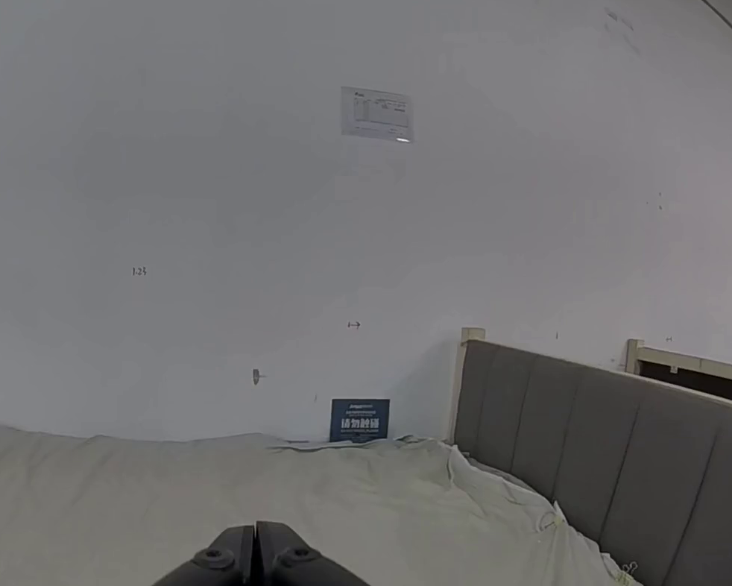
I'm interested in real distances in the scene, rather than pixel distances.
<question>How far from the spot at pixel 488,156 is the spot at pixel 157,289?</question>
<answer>109.8 centimeters</answer>
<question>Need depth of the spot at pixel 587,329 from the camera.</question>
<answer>145.0 centimeters</answer>
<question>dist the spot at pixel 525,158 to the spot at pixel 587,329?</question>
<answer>63.2 centimeters</answer>
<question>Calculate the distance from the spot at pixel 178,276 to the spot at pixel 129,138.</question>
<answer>43.8 centimeters</answer>
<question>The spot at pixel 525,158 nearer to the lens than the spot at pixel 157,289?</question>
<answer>nope</answer>
